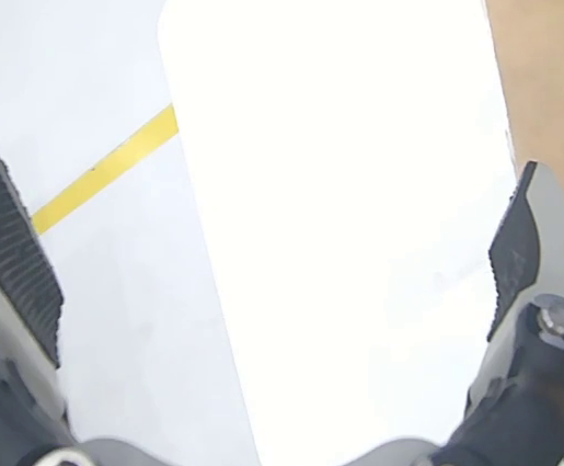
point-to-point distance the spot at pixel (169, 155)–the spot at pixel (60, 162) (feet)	2.1
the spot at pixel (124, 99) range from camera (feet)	5.6
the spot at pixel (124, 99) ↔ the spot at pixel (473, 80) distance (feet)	5.0
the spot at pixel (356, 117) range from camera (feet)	1.6
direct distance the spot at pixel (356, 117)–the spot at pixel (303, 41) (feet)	0.3
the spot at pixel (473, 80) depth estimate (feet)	1.3
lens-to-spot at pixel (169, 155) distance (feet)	5.1
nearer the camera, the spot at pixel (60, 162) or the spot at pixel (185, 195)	spot at pixel (185, 195)
